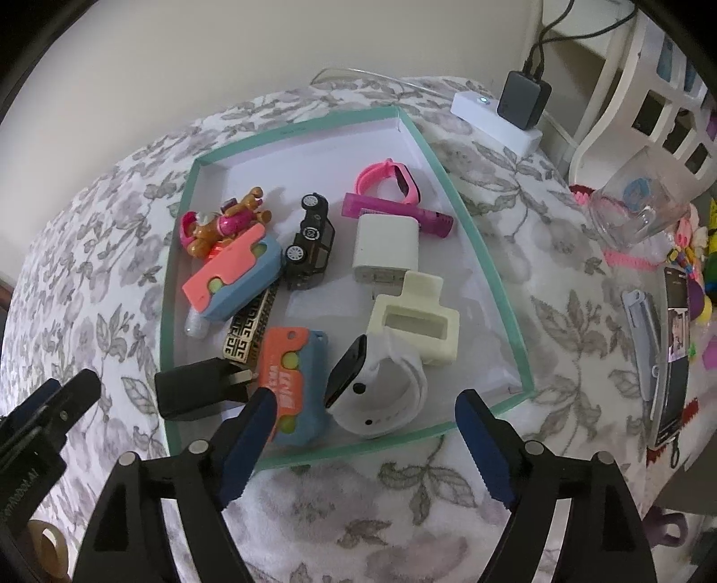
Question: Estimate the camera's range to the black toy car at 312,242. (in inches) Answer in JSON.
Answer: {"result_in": 6.8}

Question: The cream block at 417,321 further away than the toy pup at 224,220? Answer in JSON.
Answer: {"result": false}

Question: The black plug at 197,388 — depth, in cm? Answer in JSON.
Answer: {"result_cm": 13.5}

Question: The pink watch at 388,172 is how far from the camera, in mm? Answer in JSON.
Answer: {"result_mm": 220}

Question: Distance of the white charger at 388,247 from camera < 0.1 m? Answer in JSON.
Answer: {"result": false}

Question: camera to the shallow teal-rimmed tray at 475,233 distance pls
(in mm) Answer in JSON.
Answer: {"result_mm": 174}

